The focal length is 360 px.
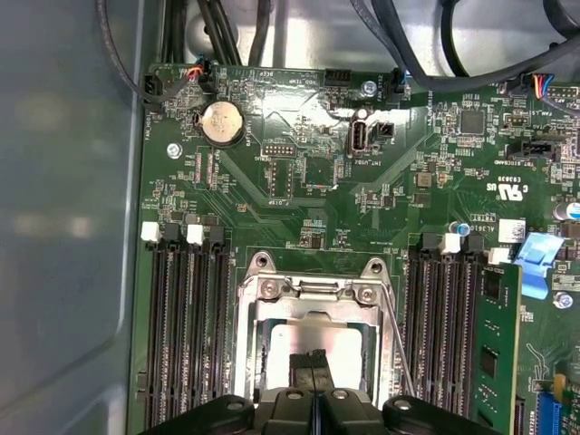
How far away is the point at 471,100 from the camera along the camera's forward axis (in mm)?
177

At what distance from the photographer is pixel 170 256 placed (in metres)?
0.17

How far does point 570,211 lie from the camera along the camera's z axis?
167 mm

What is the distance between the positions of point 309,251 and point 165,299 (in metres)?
0.07

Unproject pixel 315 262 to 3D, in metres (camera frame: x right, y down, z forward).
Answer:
(0.014, 0.020, 0.176)

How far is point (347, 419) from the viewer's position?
94 millimetres

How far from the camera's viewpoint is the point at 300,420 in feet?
0.31

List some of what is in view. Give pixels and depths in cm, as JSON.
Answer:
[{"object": "cpu cover", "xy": [253, 335], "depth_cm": 17.2}, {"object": "green motherboard", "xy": [299, 181], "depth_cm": 17.7}]

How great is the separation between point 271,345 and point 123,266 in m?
0.08

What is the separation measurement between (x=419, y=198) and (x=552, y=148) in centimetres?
6.4

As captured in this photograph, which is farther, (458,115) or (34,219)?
(458,115)

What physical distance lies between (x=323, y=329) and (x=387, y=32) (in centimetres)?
12.8

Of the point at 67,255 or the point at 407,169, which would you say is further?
the point at 407,169

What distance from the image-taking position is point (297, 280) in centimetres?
17.1

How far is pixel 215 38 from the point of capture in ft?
0.62

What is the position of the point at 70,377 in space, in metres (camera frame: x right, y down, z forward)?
(-0.081, 0.058, 0.133)

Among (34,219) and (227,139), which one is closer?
(34,219)

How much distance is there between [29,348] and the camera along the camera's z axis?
4.37 inches
